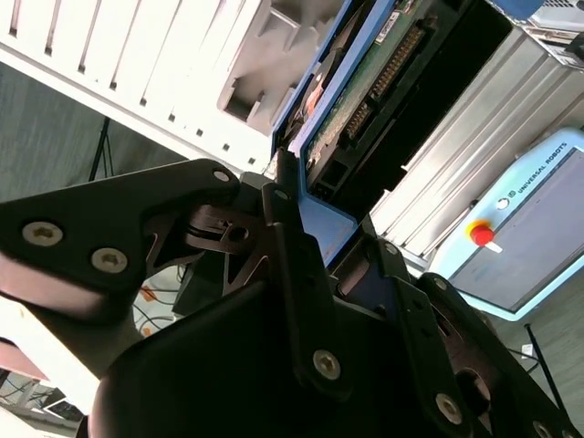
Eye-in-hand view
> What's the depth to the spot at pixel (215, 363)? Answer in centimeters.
6.3 centimeters
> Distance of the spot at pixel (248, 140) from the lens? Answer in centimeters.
49.2 centimeters
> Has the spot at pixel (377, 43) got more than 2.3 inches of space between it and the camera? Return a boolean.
true
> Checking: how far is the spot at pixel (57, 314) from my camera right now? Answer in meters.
0.066 meters
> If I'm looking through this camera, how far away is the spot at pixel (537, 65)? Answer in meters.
0.439 meters
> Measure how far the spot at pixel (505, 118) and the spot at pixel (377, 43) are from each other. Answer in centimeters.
43.6 centimeters
